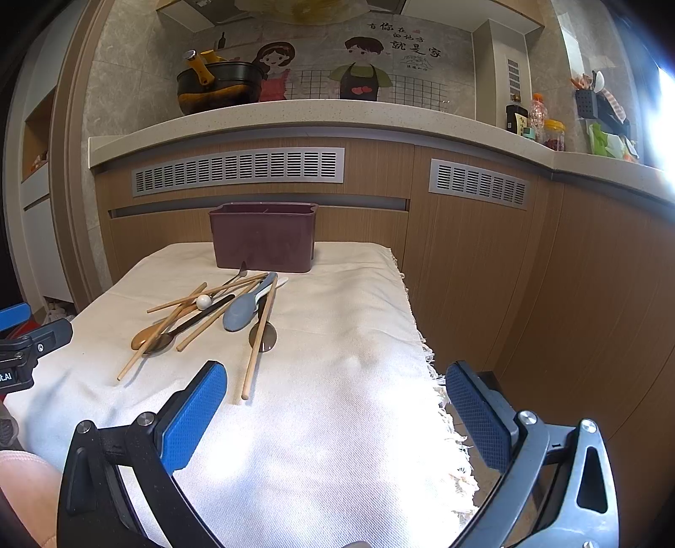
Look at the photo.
Note to self: check how much farther the spot at (198, 94) is from the camera than the spot at (379, 416). Use a full sentence.
Answer:
How much farther the spot at (198, 94) is than the spot at (379, 416) from the camera: 361 millimetres.
Depth of the spot at (258, 221) from the viewer? Use a full sentence.
Answer:
Looking through the camera, the spot at (258, 221) is about 402 millimetres away.
What distance separates the spot at (171, 391) from the camera? Use a full sentence.
Answer:
The depth of the spot at (171, 391) is 196 millimetres.
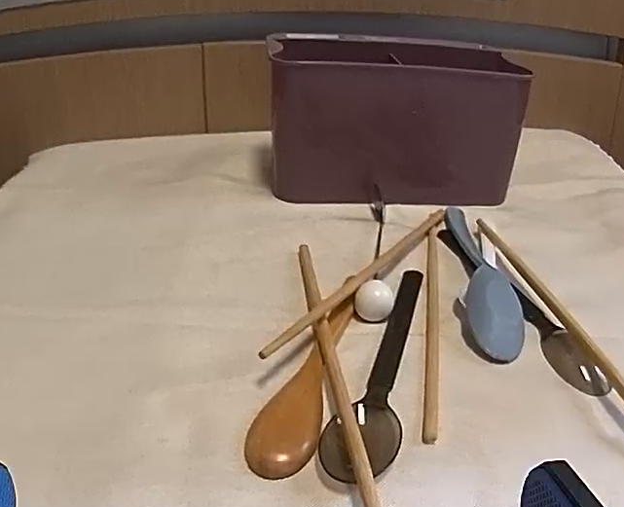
Note to self: check how much farther the spot at (491, 140) is from the camera than the spot at (70, 363). Use a full sentence.
Answer:
How much farther the spot at (491, 140) is than the spot at (70, 363) from the camera: 135 millimetres.
Depth of the spot at (547, 477) from the viewer? Use a full sentence.
Answer:
Looking through the camera, the spot at (547, 477) is about 101 millimetres away.
What distance separates the spot at (125, 330) from the camera? Use a full sentence.
Answer:
The depth of the spot at (125, 330) is 306 millimetres.
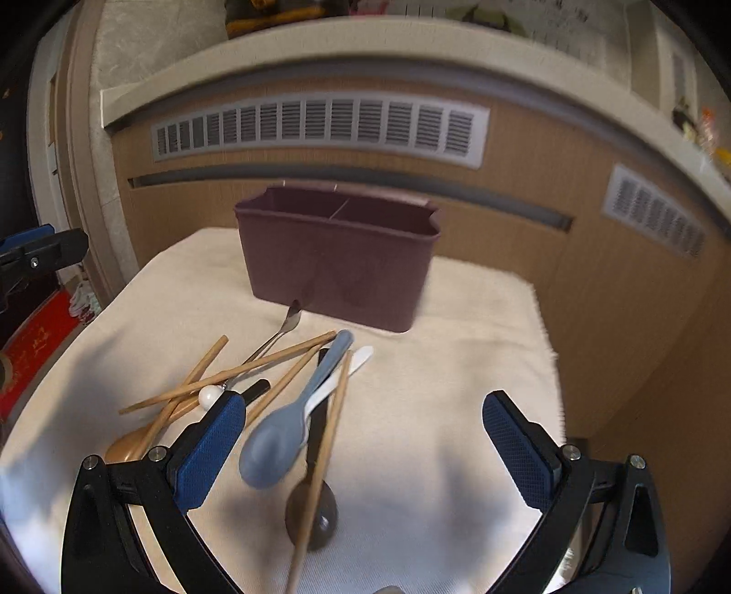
Depth of the spot at (475, 531) from the viewer? Use a full sentence.
Answer:
Looking through the camera, the spot at (475, 531) is about 124 millimetres away.
What distance separates the spot at (504, 111) from the camera? Use a full sentence.
Answer:
The depth of the spot at (504, 111) is 247 millimetres.
